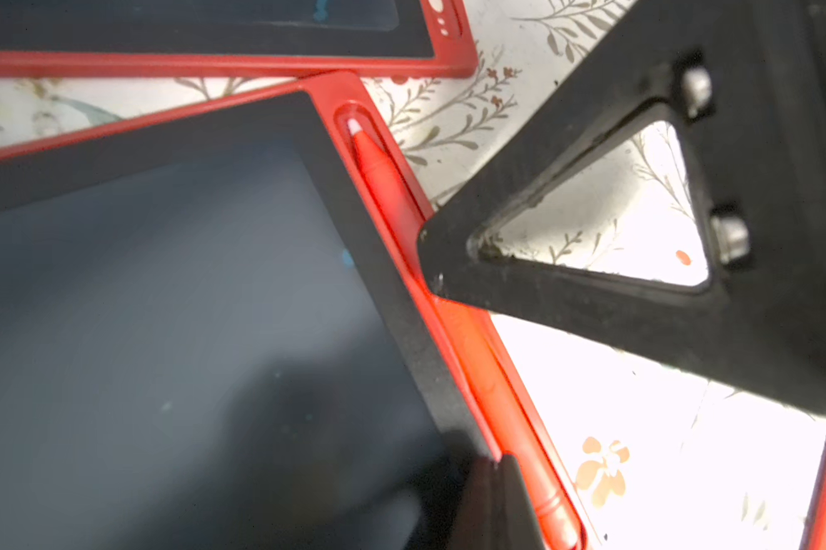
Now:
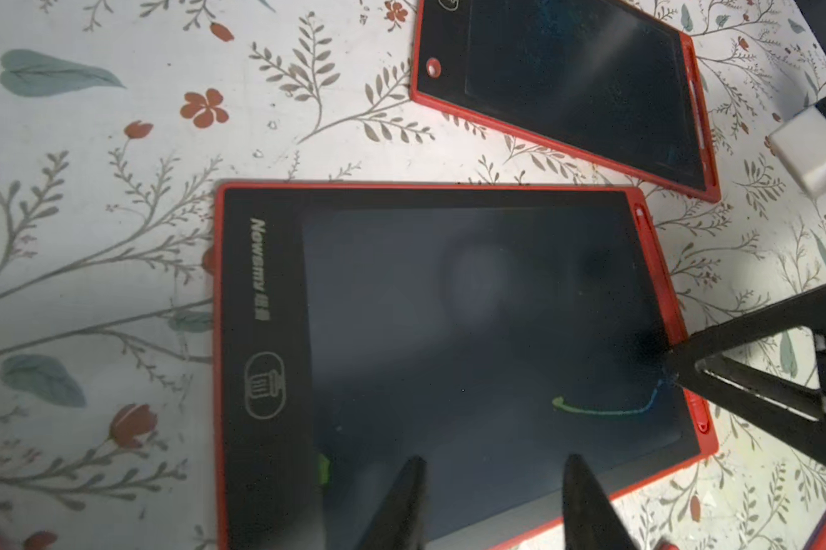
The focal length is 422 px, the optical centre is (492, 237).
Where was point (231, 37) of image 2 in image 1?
out of view
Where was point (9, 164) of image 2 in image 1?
out of view
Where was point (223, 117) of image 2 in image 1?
out of view
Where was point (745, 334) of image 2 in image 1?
moved
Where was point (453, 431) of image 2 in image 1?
out of view
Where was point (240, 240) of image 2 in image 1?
out of view
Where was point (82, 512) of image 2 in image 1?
out of view
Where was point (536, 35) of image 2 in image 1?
out of view
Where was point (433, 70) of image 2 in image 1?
out of view
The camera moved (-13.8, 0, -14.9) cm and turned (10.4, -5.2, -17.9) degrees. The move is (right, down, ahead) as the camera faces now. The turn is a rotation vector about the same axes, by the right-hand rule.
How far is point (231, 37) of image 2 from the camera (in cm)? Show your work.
In image 1: out of view, so can't triangulate
Depth by eye ≈ 18.1 cm
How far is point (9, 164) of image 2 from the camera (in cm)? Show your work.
In image 1: out of view, so can't triangulate
Depth by eye ≈ 13.6 cm
